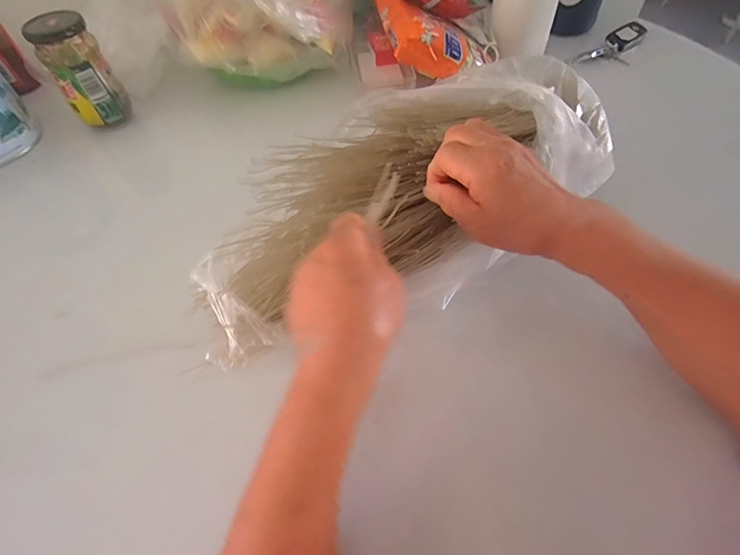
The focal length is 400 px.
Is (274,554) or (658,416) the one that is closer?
(274,554)

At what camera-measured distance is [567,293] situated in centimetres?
32.1

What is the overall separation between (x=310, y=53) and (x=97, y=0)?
37.7 centimetres

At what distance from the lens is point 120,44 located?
0.600 meters

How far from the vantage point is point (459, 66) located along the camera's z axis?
513mm

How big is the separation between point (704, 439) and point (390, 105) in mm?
360

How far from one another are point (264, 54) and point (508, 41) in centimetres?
34.1

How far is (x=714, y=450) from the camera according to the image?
0.288m

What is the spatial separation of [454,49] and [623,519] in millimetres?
517

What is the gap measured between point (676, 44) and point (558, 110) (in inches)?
19.30

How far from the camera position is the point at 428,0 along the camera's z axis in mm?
528

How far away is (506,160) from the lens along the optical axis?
27.6 centimetres

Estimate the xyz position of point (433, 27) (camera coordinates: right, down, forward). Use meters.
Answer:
(0.077, -0.305, 0.493)

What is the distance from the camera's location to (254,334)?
30.9 cm

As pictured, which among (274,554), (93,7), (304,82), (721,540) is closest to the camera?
(274,554)

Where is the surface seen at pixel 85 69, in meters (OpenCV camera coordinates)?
(-0.349, -0.255, 0.496)

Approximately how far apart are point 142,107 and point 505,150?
1.798ft

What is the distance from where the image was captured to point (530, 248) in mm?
292

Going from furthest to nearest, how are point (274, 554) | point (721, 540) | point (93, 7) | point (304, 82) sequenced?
point (93, 7)
point (304, 82)
point (721, 540)
point (274, 554)

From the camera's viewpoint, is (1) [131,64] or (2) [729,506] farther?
(1) [131,64]

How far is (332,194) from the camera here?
13.45 inches

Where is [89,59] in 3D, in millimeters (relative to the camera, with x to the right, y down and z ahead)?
(-343, -267, 494)
